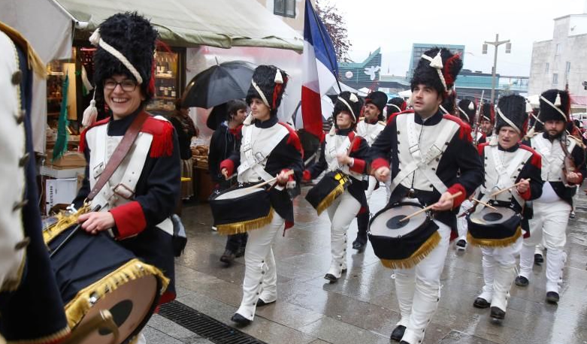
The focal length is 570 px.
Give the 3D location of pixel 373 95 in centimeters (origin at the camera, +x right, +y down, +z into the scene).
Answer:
(118, -112, 836)

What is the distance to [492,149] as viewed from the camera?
5962 mm

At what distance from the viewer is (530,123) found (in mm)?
8592

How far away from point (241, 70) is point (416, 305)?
20.1 ft

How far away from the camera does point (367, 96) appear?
27.8ft

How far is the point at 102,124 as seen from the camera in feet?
11.2

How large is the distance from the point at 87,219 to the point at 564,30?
205 ft

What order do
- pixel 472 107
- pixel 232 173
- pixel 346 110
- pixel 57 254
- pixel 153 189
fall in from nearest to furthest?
pixel 57 254, pixel 153 189, pixel 232 173, pixel 346 110, pixel 472 107

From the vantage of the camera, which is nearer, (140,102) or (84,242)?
(84,242)

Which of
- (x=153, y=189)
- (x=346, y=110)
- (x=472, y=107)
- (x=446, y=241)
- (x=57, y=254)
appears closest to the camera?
(x=57, y=254)

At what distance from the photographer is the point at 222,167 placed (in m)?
5.58

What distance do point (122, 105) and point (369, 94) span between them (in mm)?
5772

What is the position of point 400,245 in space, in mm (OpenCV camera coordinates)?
(789, 547, 4192)

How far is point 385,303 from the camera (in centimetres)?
570

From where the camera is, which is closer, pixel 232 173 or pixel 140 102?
pixel 140 102

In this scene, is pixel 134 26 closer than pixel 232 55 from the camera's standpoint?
Yes

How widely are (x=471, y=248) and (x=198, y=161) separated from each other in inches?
189

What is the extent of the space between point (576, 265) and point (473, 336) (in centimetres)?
343

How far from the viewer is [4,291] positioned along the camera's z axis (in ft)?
4.46

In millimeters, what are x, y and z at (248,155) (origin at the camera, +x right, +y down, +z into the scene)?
(-415, -156, 5230)

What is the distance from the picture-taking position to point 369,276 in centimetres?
656

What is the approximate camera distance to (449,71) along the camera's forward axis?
4.57 meters

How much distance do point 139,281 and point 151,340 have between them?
2.16m
